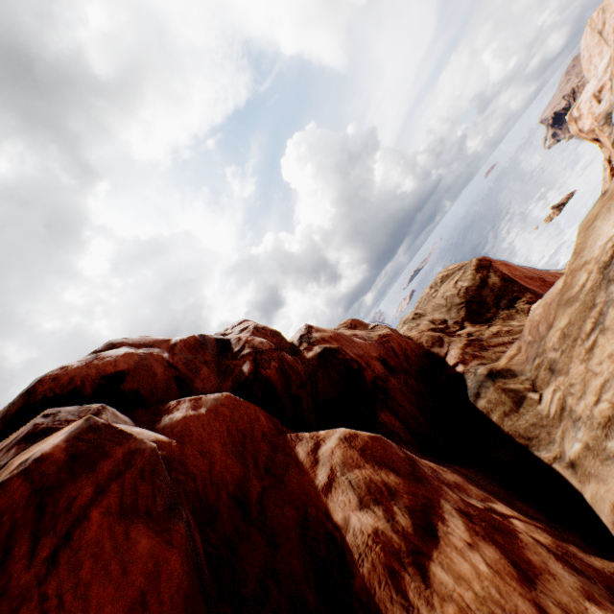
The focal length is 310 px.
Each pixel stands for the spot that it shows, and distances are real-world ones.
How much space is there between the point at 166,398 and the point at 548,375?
1027 centimetres

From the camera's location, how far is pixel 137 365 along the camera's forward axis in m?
7.26

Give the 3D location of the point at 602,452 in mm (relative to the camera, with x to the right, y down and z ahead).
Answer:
(5781, 2848, 6016)

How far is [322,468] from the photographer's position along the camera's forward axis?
5680 mm

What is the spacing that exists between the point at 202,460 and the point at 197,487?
18.6 inches

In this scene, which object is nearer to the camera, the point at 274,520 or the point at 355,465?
the point at 274,520

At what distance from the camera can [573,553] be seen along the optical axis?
4.86 metres

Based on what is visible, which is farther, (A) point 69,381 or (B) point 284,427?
(B) point 284,427

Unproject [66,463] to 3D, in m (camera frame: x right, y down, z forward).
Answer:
(-2.32, 1.52, 2.97)

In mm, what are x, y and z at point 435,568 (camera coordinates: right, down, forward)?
(1586, 3238, 3803)

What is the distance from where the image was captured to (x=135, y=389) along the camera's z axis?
6.99 meters

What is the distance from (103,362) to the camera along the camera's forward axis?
6922mm

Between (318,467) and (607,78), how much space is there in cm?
3865

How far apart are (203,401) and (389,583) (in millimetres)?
4382

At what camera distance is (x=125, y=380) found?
269 inches

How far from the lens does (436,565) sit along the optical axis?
12.6 feet

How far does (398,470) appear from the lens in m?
5.72

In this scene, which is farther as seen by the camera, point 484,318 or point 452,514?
point 484,318

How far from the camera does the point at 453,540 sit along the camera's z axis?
4.17 meters

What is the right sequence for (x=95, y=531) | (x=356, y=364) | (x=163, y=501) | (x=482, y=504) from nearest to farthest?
(x=95, y=531) → (x=163, y=501) → (x=482, y=504) → (x=356, y=364)

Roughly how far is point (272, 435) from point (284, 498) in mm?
1614

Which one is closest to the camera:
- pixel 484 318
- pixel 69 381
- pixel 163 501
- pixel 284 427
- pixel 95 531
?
pixel 95 531

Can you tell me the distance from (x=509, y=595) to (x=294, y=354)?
29.7 feet
